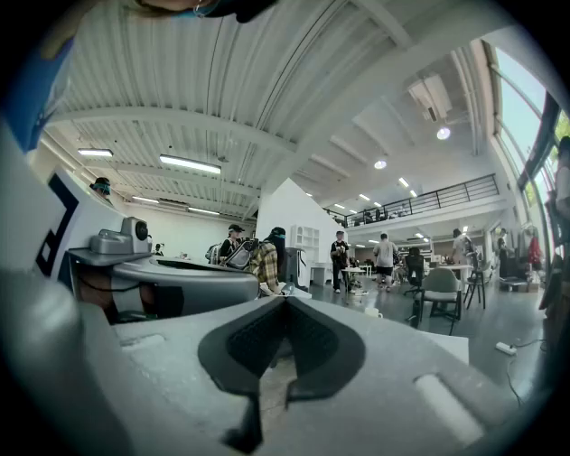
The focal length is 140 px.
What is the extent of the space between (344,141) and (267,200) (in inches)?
192.81

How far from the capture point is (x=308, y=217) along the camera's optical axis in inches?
181.23

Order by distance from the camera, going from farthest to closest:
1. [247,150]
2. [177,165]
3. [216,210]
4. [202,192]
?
[216,210] → [202,192] → [177,165] → [247,150]

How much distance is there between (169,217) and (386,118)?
29.729 ft

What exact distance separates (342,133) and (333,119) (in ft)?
16.154

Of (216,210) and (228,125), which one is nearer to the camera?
(228,125)

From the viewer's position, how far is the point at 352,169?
6.952 meters

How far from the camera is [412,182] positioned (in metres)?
5.403

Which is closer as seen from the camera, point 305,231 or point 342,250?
point 342,250

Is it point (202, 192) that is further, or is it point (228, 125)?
point (202, 192)

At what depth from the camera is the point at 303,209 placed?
4.564 m

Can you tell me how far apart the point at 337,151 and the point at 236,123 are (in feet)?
19.263

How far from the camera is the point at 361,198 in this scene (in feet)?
26.856

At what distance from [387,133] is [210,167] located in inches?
257.64

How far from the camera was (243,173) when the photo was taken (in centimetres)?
282.6

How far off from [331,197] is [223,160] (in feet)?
26.110

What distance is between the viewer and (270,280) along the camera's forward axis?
1.207m

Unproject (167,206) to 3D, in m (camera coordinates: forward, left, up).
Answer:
(4.350, 4.560, 0.851)

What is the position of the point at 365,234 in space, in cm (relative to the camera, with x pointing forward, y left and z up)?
(638.5, -412.4, -31.9)

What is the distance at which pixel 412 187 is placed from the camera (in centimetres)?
574.2

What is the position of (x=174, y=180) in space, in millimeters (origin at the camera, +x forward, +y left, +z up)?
(2927, 2888, 1258)

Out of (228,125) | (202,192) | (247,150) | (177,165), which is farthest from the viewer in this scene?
(202,192)

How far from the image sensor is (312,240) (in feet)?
14.467
